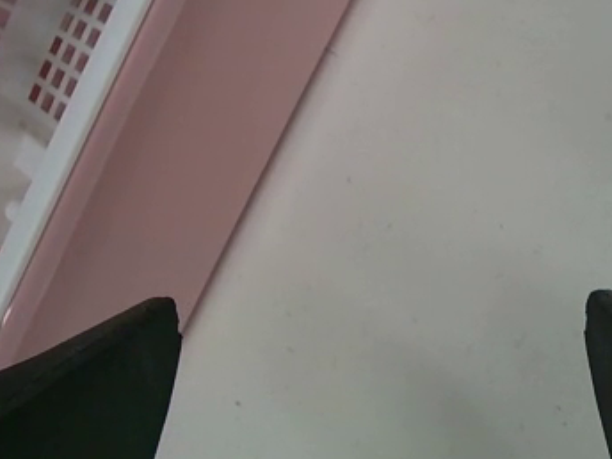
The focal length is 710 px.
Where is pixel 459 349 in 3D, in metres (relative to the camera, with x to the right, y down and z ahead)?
(0.077, 0.060, 0.346)

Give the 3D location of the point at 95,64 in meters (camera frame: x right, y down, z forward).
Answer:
(-0.086, -0.068, 0.304)

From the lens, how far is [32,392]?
99 mm

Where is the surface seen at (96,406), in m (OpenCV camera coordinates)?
(-0.032, 0.028, 0.115)

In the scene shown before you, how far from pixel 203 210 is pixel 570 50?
0.696 feet

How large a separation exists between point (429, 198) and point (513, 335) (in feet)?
0.278

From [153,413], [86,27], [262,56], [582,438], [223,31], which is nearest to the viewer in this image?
[153,413]

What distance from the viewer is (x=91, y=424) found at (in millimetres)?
114

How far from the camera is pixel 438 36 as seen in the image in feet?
1.245

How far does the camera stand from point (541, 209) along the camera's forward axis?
1.087ft

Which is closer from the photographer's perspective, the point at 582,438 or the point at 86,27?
the point at 582,438

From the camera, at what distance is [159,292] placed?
0.404 meters

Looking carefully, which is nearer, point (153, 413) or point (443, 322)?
point (153, 413)

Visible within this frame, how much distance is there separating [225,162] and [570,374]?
20.9cm

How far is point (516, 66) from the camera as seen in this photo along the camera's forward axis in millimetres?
350

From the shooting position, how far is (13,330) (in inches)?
12.83

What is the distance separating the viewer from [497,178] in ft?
1.139

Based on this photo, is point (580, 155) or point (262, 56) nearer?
point (580, 155)

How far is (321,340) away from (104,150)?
15.8cm

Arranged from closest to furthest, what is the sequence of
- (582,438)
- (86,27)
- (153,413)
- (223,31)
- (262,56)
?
(153,413)
(582,438)
(223,31)
(262,56)
(86,27)

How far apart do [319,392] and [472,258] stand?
115 mm

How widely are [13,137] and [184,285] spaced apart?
0.183 metres

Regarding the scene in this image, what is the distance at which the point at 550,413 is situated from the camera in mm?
315
